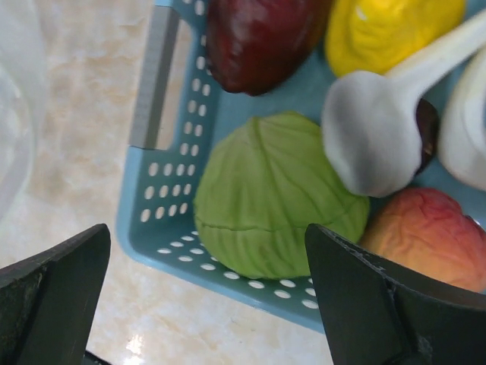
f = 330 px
Is the dark red apple at (263, 32) positioned to the left or right of the gripper in this frame? right
Work out how far the gripper fingertips are from the yellow fruit at (380, 30). Report lengths in centimeters. 12.0
Along the approach direction, how far must the gripper still advance to reach the dark red apple at (263, 32)? Report lengths in centimeters. 9.5
